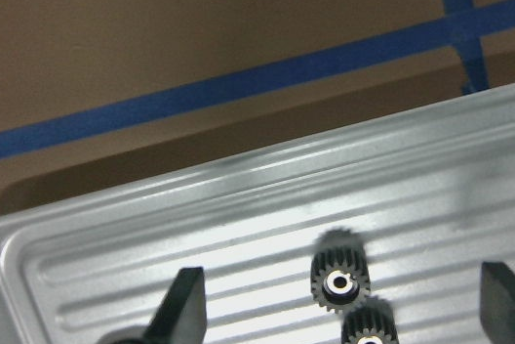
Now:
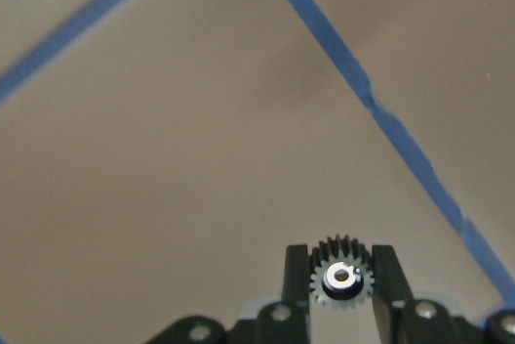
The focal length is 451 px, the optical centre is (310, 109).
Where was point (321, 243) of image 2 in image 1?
moved
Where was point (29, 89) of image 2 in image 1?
out of view
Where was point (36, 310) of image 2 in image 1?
out of view
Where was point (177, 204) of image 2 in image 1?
out of view
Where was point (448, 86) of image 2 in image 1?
out of view
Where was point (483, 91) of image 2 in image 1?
out of view
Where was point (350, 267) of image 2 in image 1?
moved
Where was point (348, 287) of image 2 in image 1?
moved
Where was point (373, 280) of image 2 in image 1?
on the gripper
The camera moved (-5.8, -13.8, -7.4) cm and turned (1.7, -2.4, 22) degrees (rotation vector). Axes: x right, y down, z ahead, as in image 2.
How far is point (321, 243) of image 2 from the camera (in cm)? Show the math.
In image 1: it moved, so can't triangulate
Depth by eye ≈ 14.9 cm
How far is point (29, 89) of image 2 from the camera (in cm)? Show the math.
In image 1: out of view, so can't triangulate
Depth by eye ≈ 22.5 cm
